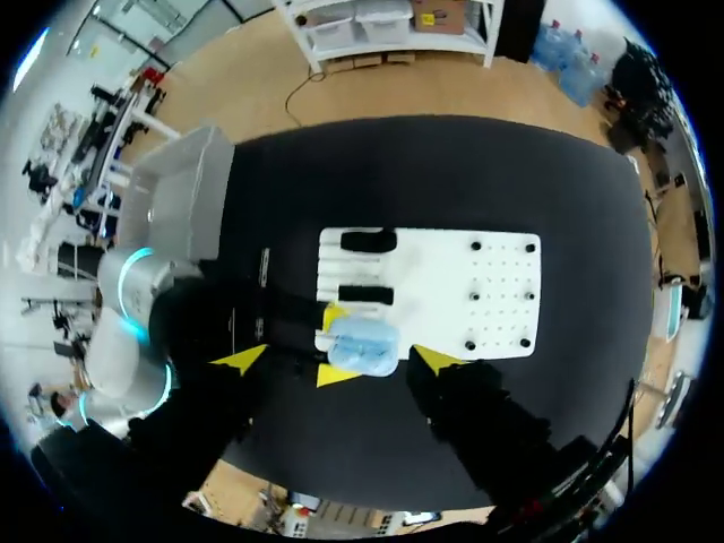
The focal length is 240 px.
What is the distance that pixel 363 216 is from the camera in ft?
1.01

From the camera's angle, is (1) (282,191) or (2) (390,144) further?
(1) (282,191)

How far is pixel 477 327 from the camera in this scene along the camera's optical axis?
9.99 inches

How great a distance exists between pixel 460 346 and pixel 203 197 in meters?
0.42

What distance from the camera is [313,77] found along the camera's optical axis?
1248 millimetres

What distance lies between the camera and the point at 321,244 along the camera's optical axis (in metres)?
0.31

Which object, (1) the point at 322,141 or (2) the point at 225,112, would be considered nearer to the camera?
(1) the point at 322,141

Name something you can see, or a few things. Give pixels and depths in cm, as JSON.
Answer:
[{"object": "case", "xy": [364, 343], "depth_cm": 15.1}]

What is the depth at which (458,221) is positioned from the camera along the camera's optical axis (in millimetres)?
276

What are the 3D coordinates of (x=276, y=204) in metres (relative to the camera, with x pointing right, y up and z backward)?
(-0.108, 0.091, -0.343)

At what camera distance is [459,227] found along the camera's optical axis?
27.5cm

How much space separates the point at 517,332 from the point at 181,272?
1.294 feet

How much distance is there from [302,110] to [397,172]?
129.9 centimetres

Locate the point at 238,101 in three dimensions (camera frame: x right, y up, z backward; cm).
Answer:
(-86.4, 128.4, -141.4)

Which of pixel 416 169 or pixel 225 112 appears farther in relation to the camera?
pixel 225 112

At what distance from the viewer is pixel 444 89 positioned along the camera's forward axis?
40.28 inches

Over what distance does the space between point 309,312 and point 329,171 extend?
0.734 feet

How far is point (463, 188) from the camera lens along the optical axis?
277mm
